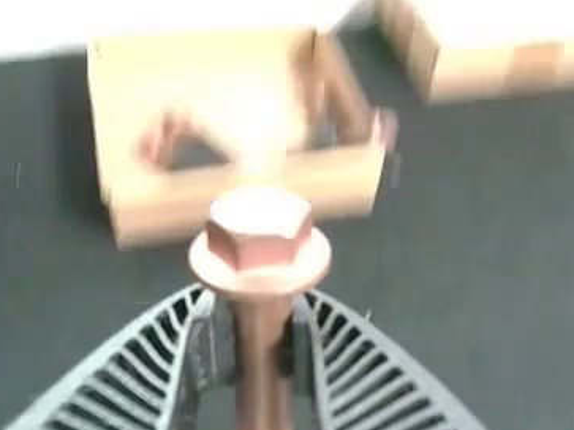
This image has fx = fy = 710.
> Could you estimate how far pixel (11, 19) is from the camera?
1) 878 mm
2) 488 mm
2
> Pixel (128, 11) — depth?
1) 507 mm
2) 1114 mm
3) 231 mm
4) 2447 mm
1
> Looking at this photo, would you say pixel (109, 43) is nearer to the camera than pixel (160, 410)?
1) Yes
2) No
2
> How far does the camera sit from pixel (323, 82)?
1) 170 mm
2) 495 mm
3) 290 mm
2
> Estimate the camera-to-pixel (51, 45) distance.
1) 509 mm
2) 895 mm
1
